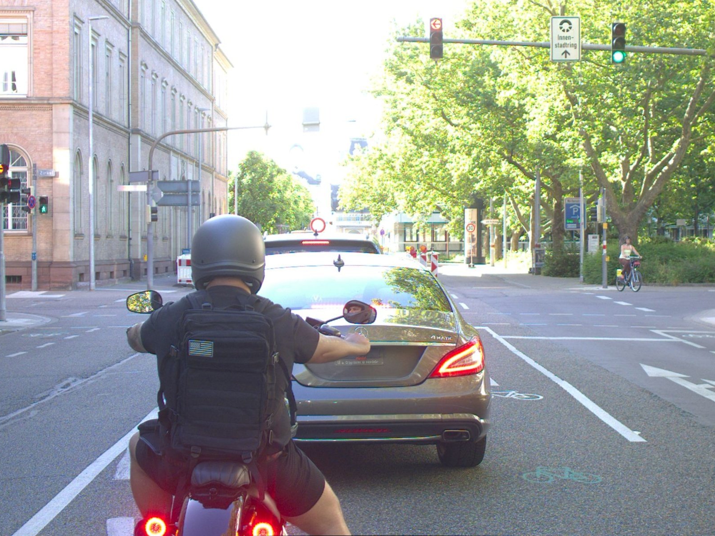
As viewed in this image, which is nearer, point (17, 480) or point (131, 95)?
point (17, 480)

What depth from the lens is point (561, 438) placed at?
11976 mm

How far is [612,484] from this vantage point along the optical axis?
9.77m

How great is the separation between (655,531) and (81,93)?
4204cm

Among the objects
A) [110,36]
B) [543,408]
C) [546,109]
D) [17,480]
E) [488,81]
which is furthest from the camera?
[488,81]

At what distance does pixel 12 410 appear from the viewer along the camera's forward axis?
47.6ft

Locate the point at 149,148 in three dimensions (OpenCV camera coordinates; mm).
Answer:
(-8230, -4714, 60767)

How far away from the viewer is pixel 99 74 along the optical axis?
169 feet

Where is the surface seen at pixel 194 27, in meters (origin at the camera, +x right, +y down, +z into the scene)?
(-8.10, -11.91, 76.22)

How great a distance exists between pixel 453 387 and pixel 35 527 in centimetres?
258

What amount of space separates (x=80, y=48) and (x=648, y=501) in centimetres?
4131

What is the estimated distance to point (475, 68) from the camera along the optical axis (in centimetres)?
7023

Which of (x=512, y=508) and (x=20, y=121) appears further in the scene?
(x=20, y=121)

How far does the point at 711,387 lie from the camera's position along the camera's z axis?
1655cm

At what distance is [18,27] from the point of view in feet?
159

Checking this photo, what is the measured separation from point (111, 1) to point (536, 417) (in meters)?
42.5

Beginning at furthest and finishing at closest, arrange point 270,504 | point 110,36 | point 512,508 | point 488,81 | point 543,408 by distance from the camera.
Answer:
point 488,81, point 110,36, point 543,408, point 512,508, point 270,504

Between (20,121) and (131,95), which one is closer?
(20,121)

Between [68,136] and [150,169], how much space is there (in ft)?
40.9

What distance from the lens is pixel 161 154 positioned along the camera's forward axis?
63868 millimetres

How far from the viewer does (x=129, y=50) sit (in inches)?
2260

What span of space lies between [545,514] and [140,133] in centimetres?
5233

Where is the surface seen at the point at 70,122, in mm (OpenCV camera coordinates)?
(-9039, -4566, 48334)
